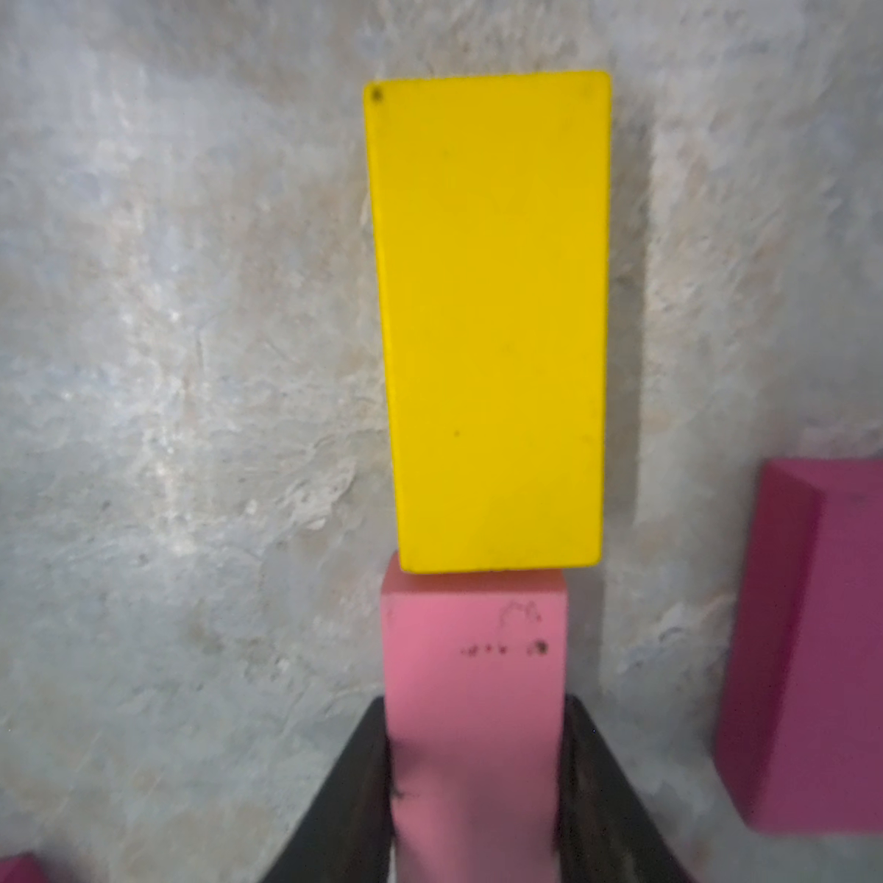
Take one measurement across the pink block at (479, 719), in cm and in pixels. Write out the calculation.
Physical span ≈ 2.8 cm
Edges: (386, 719), (561, 719)
Span in pixels = 561 - 386 = 175 px
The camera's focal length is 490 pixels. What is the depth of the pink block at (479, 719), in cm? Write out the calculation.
Depth = focal length × physical span / span in pixels = 490 × 2.8 / 175 = 7.8 cm
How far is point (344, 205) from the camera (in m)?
0.077
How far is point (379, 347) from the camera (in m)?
0.083
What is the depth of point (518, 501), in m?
0.071
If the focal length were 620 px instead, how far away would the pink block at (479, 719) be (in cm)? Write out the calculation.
Depth = focal length × physical span / span in pixels = 620 × 2.8 / 175 = 9.9 cm
